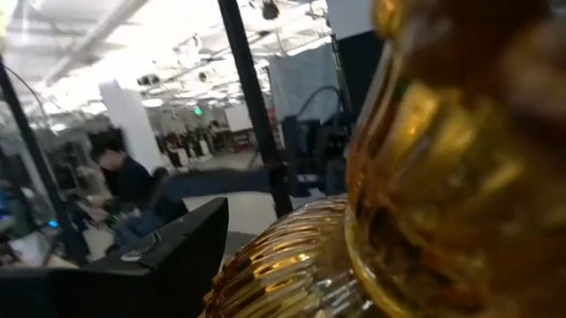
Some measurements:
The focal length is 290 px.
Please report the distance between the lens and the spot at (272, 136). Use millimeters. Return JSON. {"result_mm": 619}
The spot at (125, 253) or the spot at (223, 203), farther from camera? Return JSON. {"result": "spot at (223, 203)"}
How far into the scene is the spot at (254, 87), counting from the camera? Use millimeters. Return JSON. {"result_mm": 610}
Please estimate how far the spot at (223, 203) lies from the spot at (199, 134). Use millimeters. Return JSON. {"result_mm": 4090}
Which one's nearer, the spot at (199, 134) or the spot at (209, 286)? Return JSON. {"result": "spot at (209, 286)"}
